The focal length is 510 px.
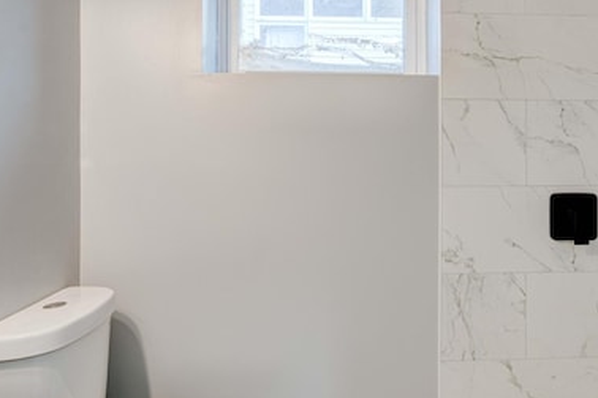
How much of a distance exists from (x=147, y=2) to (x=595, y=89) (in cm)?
153

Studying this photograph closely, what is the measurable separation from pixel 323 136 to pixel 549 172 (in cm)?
78

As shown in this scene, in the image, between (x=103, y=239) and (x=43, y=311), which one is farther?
(x=103, y=239)

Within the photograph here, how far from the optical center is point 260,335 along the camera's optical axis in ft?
5.67

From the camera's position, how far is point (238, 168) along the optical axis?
170 centimetres

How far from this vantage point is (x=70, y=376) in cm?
137

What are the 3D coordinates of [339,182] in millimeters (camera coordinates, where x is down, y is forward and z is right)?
(-58, 1691, 140)

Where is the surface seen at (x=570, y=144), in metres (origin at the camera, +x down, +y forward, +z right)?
(-0.19, 1.63, 0.93)

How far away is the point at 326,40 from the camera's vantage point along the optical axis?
6.31 ft

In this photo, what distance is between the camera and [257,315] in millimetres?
1724

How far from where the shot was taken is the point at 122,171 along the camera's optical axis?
171 cm

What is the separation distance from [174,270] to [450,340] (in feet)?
3.10

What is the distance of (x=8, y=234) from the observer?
135cm

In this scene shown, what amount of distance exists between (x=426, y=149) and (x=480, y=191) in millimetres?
231

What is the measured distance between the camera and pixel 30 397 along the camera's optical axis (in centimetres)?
126

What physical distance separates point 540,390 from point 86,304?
1453 mm

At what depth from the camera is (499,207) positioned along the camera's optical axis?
1.66 m

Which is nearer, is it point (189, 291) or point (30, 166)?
point (30, 166)

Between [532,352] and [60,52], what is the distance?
1794 mm

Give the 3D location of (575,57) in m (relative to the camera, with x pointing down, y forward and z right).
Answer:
(-0.48, 1.62, 0.94)
